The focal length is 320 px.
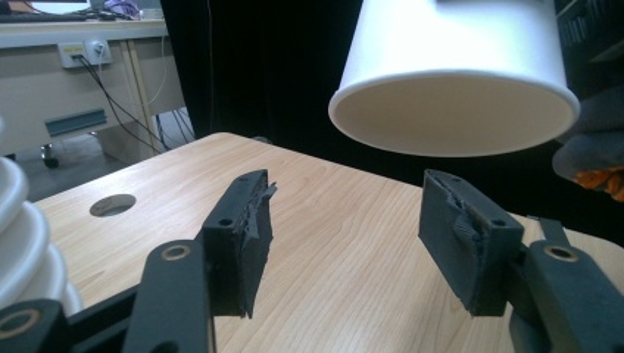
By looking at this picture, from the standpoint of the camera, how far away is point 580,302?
0.173 ft

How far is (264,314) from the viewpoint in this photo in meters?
0.252

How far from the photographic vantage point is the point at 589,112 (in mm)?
136

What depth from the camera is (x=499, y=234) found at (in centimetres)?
7.0

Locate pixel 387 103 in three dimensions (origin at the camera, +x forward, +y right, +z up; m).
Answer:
(0.131, 0.031, 0.030)

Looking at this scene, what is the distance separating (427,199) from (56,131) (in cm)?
158.6

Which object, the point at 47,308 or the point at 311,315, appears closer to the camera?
the point at 47,308

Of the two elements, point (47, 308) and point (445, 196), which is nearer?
point (47, 308)

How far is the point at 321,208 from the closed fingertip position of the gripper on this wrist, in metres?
0.270

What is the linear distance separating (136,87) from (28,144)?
46.9 centimetres

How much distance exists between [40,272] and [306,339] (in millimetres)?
194

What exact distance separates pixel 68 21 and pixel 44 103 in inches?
13.63

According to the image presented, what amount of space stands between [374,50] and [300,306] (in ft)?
0.693

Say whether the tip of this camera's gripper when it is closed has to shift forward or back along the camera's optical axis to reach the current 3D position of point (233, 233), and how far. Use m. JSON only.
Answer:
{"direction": "back", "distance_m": 0.042}

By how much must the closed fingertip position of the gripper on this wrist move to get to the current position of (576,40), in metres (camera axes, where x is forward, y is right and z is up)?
(0.015, 0.098, 0.063)

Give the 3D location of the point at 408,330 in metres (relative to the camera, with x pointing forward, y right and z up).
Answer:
(0.240, 0.073, -0.116)

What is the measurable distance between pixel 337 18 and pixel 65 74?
3.507 feet

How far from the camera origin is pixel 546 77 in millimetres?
93

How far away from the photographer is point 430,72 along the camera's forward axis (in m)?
0.097

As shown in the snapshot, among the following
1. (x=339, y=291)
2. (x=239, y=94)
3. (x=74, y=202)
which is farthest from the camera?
(x=239, y=94)

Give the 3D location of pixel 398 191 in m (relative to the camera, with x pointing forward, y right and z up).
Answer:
(0.412, 0.111, -0.020)

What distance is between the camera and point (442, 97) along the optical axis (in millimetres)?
124

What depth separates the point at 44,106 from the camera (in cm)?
121.3

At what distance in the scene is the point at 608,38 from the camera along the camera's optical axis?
12.0 centimetres

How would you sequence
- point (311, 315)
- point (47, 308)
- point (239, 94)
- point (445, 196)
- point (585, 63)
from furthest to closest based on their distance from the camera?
point (239, 94)
point (311, 315)
point (585, 63)
point (445, 196)
point (47, 308)

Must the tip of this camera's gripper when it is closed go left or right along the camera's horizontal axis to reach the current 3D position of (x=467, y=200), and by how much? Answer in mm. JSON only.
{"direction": "right", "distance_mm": 31}
